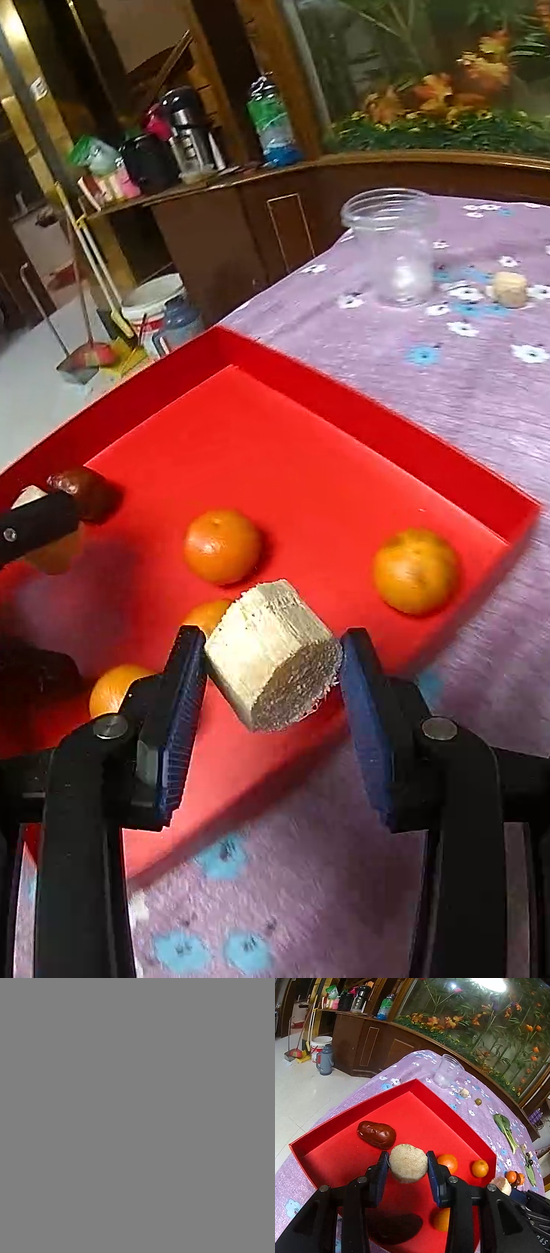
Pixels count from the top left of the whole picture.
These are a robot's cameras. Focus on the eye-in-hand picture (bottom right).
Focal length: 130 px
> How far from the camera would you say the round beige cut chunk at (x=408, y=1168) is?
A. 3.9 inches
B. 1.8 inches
A
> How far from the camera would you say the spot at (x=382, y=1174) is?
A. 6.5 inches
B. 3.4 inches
B
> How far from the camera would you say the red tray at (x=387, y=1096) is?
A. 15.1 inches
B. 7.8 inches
B
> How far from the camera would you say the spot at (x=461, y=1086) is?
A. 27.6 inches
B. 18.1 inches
B
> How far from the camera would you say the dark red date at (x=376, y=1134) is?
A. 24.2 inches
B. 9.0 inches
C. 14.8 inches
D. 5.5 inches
D
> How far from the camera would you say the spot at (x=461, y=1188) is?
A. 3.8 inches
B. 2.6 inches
B
